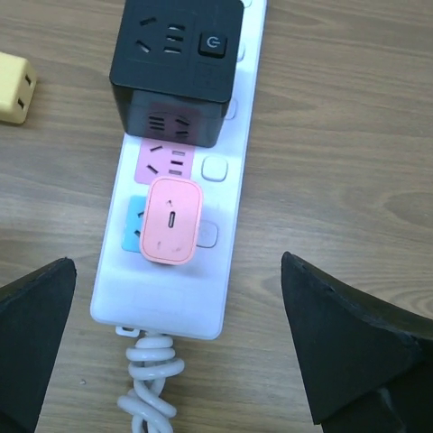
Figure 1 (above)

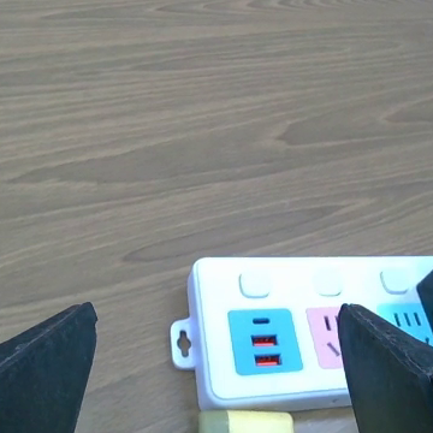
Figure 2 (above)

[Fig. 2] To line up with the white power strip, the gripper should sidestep right.
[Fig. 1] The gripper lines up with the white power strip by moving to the left.
